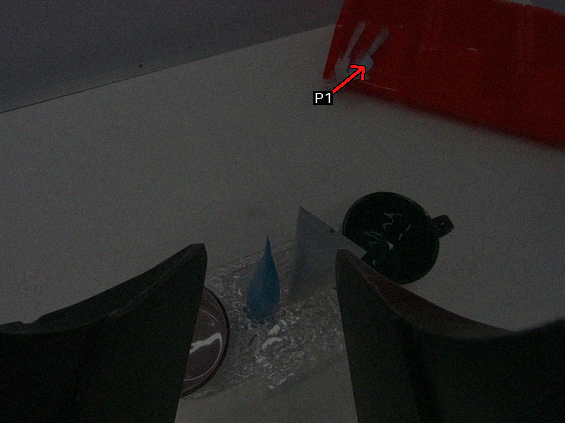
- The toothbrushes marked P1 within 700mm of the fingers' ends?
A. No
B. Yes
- B
